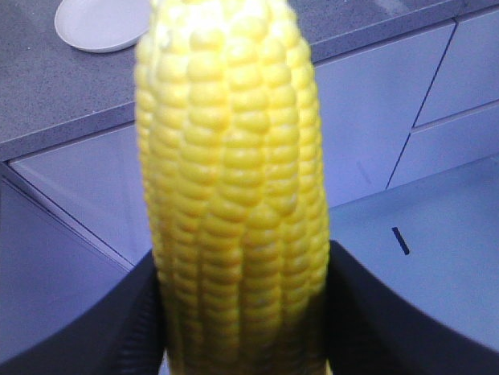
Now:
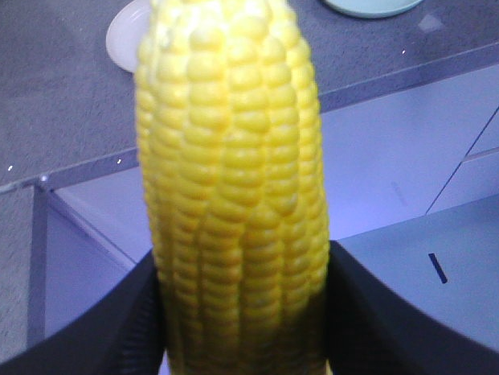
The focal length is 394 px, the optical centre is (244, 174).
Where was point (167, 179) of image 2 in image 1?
moved
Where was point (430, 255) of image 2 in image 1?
[393, 229]
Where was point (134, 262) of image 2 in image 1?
[101, 242]
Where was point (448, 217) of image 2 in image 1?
[410, 193]
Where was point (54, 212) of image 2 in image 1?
[11, 185]
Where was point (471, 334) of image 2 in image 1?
[432, 301]
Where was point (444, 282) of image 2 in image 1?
[407, 253]
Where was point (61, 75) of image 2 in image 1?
[13, 55]
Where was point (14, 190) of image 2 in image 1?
out of view
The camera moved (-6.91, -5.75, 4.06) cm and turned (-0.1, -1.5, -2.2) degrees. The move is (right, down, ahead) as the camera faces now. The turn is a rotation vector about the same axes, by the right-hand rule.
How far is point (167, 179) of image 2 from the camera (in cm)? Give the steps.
Same point in image 1: it moved, so can't triangulate
Estimated depth: about 8.7 cm
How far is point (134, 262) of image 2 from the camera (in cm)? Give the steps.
Same point in image 1: (101, 242)
Lens distortion: small
Corrected for the turn = (101, 242) rotated by (0.1, 1.5, 2.2) degrees = (110, 235)
Parallax in y = 235 - 262 = -27 px
Pixels from centre = 235 - 174 = 61 px
Depth = (focal length * move down - pixels from centre * move ahead) / parallax = (394 * (-5.75) - 61 * 4.06) / (-27) = (-2265.5 - 247.66) / (-27) = -2513.16 / (-27) = 93.1 cm
